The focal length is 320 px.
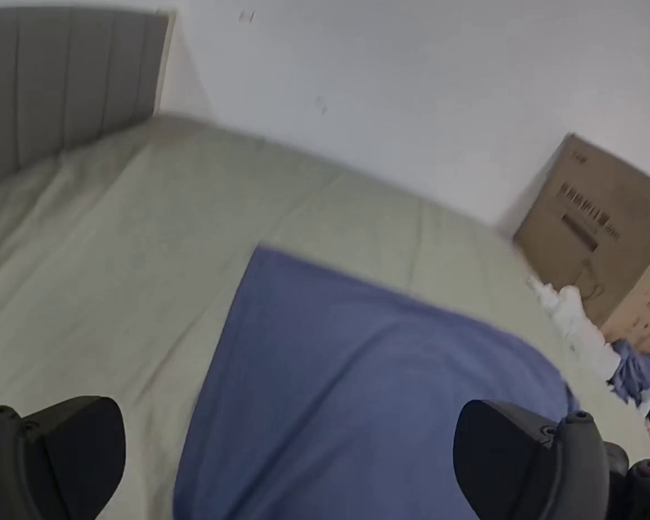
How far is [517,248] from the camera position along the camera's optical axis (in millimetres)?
1111

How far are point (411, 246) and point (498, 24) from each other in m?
0.853

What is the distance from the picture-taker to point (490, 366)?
1.558 feet

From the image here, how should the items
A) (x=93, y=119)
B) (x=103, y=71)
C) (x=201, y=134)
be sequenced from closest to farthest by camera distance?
(x=103, y=71), (x=93, y=119), (x=201, y=134)

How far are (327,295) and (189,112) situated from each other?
94.6 cm

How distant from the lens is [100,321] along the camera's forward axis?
301 millimetres

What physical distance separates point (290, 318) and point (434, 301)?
306 millimetres

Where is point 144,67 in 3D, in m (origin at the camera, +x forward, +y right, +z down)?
(0.776, -0.560, -0.616)

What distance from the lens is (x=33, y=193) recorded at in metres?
0.408

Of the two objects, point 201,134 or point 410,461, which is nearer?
point 410,461

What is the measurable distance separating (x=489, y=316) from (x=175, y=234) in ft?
2.062

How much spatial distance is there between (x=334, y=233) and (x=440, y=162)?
659mm

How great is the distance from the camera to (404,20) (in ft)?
2.685

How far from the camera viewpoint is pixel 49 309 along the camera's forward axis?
27.8 centimetres

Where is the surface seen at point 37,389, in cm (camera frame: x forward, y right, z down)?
(20.8, -27.8, 13.2)

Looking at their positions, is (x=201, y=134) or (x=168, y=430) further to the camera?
(x=201, y=134)

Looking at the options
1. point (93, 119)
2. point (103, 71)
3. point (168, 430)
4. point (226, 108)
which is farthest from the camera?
point (226, 108)

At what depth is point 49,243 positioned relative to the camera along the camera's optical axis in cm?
34.7

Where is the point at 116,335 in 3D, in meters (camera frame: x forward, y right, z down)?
(0.298, -0.232, 0.088)

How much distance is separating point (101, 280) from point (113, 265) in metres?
0.034

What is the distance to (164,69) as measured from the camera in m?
0.918

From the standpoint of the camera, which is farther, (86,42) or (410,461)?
(86,42)

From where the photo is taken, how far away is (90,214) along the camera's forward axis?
43.0 cm
